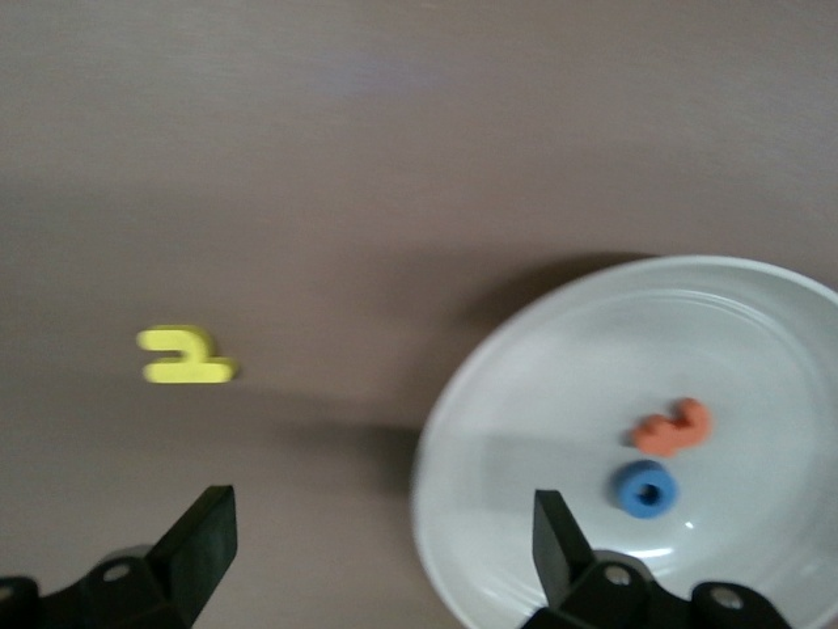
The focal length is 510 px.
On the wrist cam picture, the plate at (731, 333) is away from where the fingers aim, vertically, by 4.9 cm up.
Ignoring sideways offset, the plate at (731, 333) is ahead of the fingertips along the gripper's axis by 3.9 cm.
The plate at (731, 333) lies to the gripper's right.
